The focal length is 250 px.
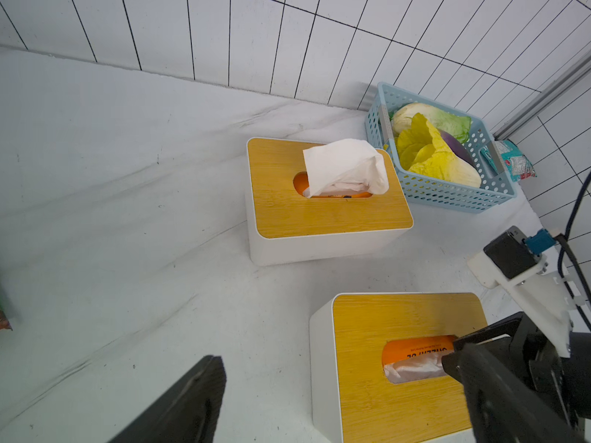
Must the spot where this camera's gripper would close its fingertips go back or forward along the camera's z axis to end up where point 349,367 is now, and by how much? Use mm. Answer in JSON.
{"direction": "forward", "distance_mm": 131}

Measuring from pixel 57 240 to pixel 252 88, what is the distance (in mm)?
372

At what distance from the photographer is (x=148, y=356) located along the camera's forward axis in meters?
0.275

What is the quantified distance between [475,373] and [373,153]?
0.764 ft

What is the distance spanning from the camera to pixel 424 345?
0.253 m

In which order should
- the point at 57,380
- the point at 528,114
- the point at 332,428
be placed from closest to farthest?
the point at 332,428, the point at 57,380, the point at 528,114

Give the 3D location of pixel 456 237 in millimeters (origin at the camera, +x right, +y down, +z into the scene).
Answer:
(324, 30, 461)

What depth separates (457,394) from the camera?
0.236m

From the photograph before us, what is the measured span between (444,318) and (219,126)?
418 mm

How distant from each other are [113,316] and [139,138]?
8.77 inches

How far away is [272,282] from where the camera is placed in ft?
1.105

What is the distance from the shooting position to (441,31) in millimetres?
449

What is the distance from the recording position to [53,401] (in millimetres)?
248

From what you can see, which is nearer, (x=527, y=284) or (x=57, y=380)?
(x=527, y=284)

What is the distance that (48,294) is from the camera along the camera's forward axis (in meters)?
0.280

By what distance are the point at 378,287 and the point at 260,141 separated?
0.851ft

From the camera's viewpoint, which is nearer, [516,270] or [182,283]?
[516,270]

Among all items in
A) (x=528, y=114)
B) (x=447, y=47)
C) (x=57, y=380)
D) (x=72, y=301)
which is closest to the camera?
(x=57, y=380)

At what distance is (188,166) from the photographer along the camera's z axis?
0.380 m

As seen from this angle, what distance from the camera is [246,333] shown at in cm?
30.4

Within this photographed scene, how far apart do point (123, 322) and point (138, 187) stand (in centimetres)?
15.5

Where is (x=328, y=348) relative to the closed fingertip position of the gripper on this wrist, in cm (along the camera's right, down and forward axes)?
(2.1, 6.8, 15.2)

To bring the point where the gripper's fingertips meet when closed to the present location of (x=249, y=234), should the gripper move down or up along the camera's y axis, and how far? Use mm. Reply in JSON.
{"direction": "up", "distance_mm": 35}

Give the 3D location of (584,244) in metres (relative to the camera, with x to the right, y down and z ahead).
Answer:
(0.722, 0.055, 0.528)

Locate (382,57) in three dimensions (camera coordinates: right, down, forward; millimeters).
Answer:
(176, -308, 482)

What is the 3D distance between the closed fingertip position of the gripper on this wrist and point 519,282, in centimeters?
16.4

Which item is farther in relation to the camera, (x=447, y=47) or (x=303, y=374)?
(x=447, y=47)
